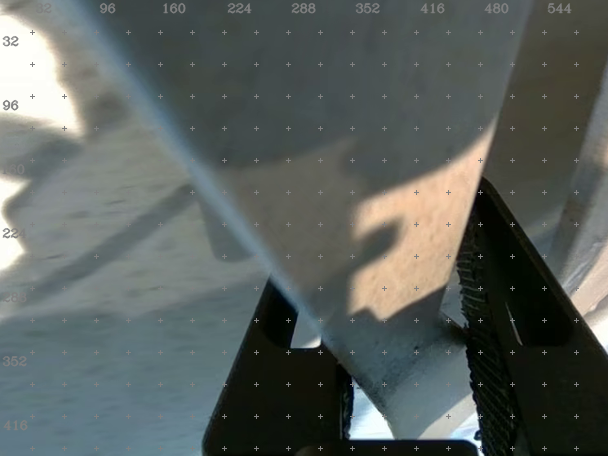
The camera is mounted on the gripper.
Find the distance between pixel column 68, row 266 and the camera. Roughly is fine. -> 145 millimetres
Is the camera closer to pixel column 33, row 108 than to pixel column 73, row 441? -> yes
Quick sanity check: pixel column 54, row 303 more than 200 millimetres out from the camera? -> no
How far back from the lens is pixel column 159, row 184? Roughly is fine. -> 140 millimetres
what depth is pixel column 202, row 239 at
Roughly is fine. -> 157 millimetres
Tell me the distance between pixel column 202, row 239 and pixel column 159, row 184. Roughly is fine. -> 24 millimetres
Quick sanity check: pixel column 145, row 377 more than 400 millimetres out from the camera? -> no
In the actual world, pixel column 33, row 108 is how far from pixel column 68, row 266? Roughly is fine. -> 45 millimetres
